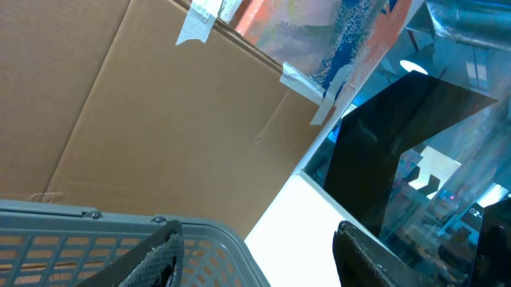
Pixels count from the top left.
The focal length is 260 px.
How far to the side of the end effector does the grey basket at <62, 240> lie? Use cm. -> Left: 25.6 centimetres
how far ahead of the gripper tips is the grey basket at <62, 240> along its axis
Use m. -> 0.176 metres
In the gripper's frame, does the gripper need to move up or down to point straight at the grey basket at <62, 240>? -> Down
